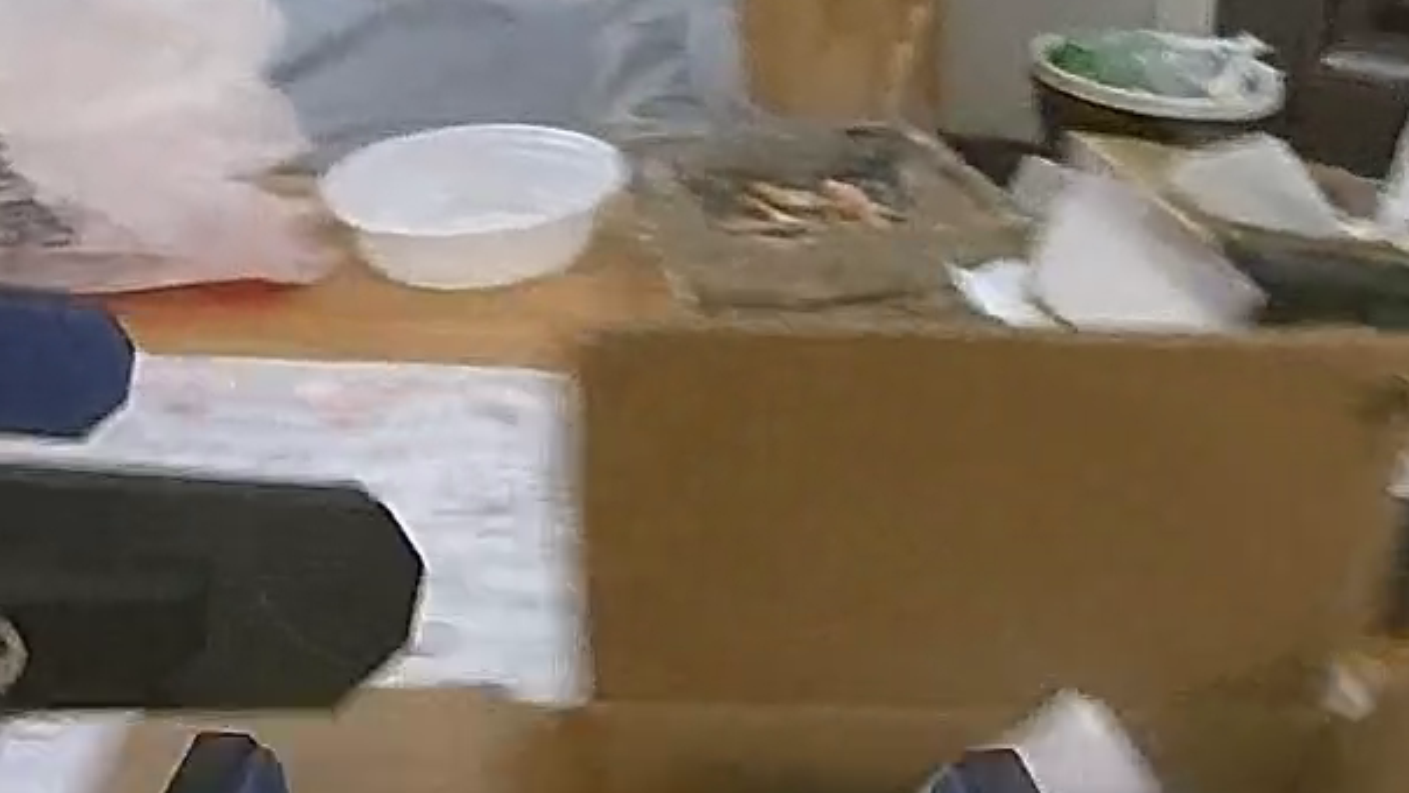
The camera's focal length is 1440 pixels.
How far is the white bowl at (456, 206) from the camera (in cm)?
67.9
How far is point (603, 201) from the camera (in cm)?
64.9
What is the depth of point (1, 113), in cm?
57.1
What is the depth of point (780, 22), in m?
1.121
